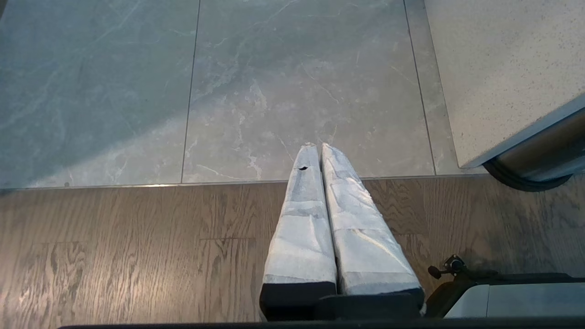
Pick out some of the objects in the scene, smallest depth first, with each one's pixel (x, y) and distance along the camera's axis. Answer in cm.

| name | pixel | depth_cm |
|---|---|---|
| white speckled countertop | [510, 71] | 52.3 |
| black cylindrical trash can | [545, 160] | 59.4 |

